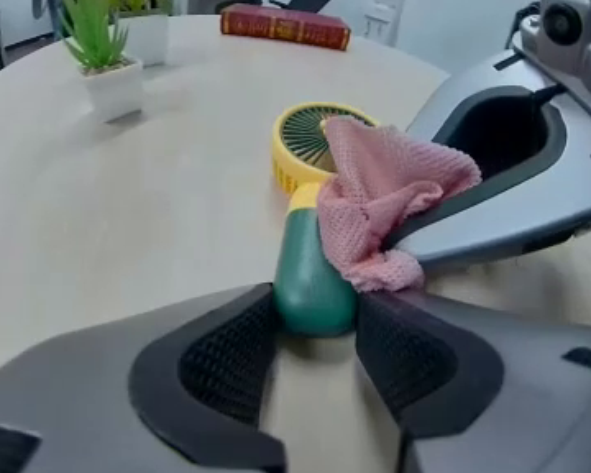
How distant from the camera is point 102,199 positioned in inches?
5.51

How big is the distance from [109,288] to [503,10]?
2959 millimetres

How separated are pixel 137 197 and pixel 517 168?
0.20 m

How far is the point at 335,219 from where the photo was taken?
3.97 inches

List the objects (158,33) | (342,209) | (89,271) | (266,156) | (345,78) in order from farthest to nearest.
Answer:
(345,78) → (158,33) → (266,156) → (89,271) → (342,209)

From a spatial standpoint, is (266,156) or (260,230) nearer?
(260,230)

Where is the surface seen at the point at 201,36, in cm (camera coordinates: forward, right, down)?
(36.6, -19.4, -37.3)

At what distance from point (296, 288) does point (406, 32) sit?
2.83 metres

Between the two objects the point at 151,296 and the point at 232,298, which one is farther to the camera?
the point at 151,296

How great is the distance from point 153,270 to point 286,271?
0.07 meters

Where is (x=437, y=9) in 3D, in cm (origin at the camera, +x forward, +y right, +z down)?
(147.4, 135.5, -205.2)

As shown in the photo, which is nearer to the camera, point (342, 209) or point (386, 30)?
point (342, 209)

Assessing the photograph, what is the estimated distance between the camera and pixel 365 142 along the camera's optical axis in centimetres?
9.6

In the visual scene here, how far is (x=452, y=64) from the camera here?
5.803 ft

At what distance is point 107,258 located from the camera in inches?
4.79

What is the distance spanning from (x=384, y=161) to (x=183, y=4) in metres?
3.40

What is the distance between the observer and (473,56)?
1.61 metres

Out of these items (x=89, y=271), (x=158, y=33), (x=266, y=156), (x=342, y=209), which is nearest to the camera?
(x=342, y=209)

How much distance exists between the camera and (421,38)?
1748 millimetres

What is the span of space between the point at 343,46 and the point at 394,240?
51.8cm

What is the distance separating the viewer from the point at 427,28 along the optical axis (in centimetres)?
165.0

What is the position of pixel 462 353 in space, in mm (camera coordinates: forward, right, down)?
(52, 38, 30)

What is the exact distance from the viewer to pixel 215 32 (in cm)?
39.9
